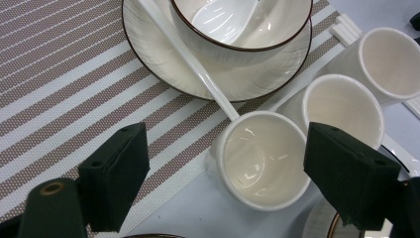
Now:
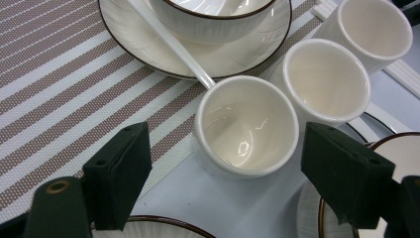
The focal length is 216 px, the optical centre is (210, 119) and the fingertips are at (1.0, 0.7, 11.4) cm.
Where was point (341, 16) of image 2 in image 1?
[362, 51]
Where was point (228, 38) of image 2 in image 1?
[249, 64]
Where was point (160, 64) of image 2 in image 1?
[178, 83]
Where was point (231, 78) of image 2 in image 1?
[254, 113]
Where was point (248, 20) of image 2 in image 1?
[271, 51]
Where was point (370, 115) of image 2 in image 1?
[387, 149]
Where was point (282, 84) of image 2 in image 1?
[299, 114]
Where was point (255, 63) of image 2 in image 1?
[273, 87]
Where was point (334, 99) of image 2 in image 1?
[347, 128]
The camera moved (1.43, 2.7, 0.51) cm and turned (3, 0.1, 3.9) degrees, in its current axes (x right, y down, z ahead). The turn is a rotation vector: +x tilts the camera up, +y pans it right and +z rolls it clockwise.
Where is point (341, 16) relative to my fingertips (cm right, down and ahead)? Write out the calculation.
Same point in image 1: (362, 51)
Lens distortion: small
With the camera's turn undone = (362, 51) rotated by (-3, -0.1, -3.9) degrees = (354, 53)
Shift in y = 53 - 16 = 37 px
Pixels from centre = 53 - 119 = -66 px
Depth = (focal length × move down - pixels from centre × move ahead) / shift = (216 × 2.7 - (-66) × 0.51) / 37 = (583.2 - (-33.66)) / 37 = 616.86 / 37 = 16.7 cm
Right of the camera ≈ 10.3 cm
Down from the camera ≈ -8.0 cm
From the fingertips = (right, down, depth) - fingertips = (10.3, -8.0, 16.7) - (1.0, 0.7, 11.4) = (9.3, -8.7, 5.3) cm
Between the fingers? no
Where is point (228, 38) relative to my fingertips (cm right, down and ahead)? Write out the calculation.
Same point in image 1: (249, 64)
Lens distortion: small
With the camera's turn undone = (249, 64) rotated by (-3, -0.1, -3.9) degrees = (245, 73)
Shift in y = 73 - 38 = 35 px
Pixels from centre = 73 - 119 = -46 px
Depth = (focal length × move down - pixels from centre × move ahead) / shift = (216 × 2.7 - (-46) × 0.51) / 35 = (583.2 - (-23.46)) / 35 = 606.66 / 35 = 17.3 cm
Right of the camera = (x - centre x) × depth / focal length = (228 - 210) × 17.3 / 216 = 1.4 cm
Down from the camera = (y - centre y) × depth / focal length = (38 - 119) × 17.3 / 216 = -6.5 cm
From the fingertips = (right, down, depth) - fingertips = (1.4, -6.5, 17.3) - (1.0, 0.7, 11.4) = (0.4, -7.2, 5.9) cm
Between the fingers? no
